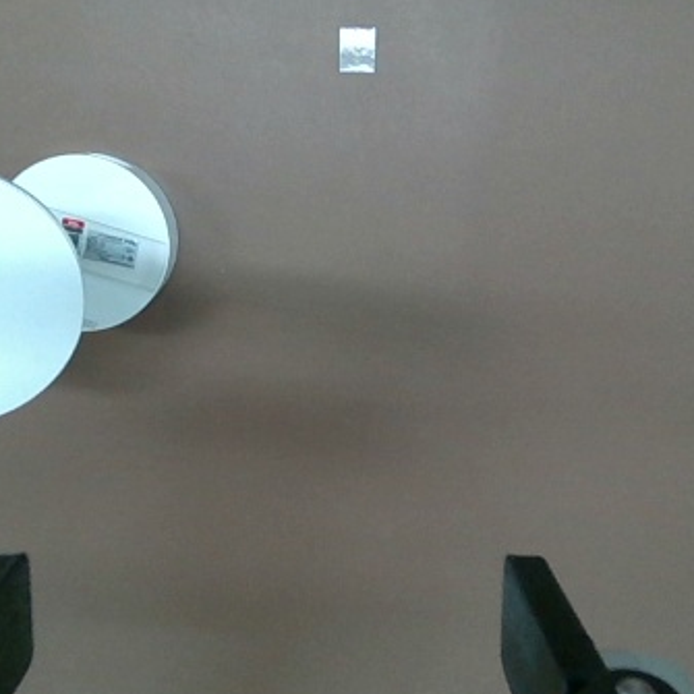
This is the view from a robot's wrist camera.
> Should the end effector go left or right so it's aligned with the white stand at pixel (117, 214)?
Left.
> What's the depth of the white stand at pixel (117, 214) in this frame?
0.522 m.
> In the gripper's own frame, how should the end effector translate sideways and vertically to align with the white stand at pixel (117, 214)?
Left: 0.122 m; up: 0.067 m.
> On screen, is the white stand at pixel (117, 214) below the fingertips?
No.
